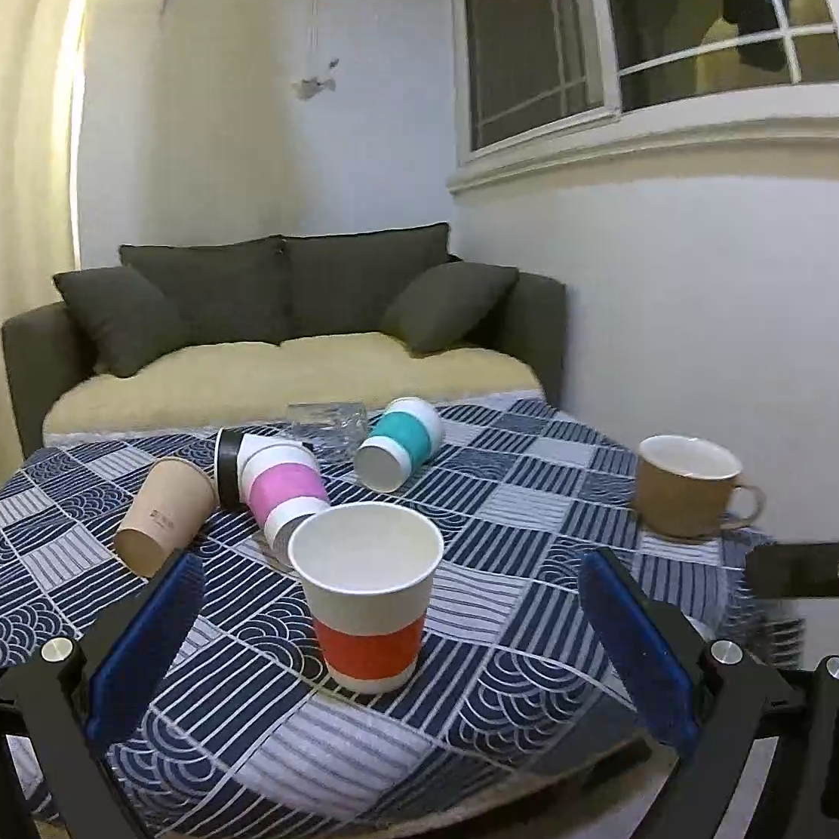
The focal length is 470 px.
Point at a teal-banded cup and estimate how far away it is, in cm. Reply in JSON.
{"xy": [410, 431], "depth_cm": 46.0}
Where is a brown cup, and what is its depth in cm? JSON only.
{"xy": [686, 485], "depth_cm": 32.4}
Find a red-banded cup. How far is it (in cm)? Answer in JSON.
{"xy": [363, 560], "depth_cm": 21.4}
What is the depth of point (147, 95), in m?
1.147
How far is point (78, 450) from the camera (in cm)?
54.1
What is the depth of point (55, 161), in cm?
113.9
